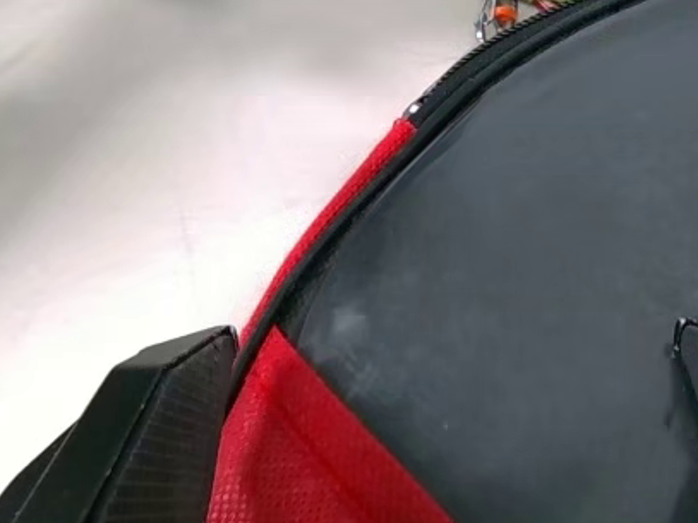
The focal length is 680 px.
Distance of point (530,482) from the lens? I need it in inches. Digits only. 3.9
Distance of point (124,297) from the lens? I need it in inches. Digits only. 6.5
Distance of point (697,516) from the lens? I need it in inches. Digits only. 3.6
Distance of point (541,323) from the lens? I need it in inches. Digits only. 4.4
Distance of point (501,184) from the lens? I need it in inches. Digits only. 5.0
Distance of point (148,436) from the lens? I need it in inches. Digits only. 2.8
